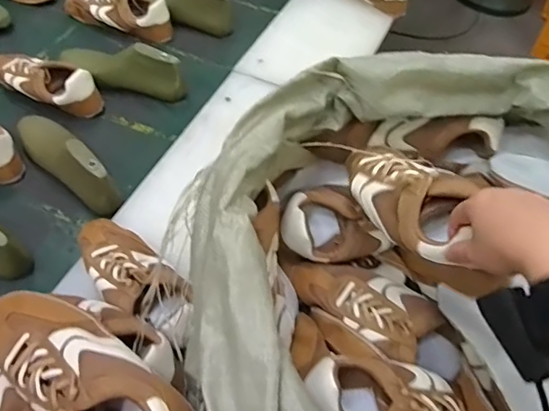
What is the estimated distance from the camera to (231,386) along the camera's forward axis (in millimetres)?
429

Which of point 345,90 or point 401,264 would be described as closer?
point 345,90

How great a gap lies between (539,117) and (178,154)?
1.812ft

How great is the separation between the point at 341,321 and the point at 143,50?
68.8cm

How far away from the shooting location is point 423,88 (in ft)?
2.022

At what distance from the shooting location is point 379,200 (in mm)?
541

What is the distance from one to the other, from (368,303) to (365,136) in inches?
9.00

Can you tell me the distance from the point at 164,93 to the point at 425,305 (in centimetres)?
69.3

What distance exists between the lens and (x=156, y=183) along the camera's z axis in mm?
842

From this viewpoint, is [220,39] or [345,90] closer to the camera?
[345,90]

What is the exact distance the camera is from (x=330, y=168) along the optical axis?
77.6cm

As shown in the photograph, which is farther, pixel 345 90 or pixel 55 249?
pixel 55 249

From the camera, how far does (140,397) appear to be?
43.0 centimetres

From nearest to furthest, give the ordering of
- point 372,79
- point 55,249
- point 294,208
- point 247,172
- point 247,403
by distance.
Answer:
point 247,403, point 247,172, point 372,79, point 294,208, point 55,249

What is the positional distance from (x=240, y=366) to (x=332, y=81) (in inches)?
14.80

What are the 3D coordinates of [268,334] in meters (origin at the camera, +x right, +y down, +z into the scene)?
(-0.006, 0.120, 0.441)

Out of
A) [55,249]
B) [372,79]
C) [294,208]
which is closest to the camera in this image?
[372,79]

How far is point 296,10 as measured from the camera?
124.6cm

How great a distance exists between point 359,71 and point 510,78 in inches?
7.33

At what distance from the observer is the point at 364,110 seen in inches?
24.75

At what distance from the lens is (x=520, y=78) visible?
25.02 inches

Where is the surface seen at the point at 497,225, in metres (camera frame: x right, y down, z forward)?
(0.165, 0.017, 0.381)

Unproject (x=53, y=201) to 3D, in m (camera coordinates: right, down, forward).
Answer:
(-0.391, -0.005, 0.843)
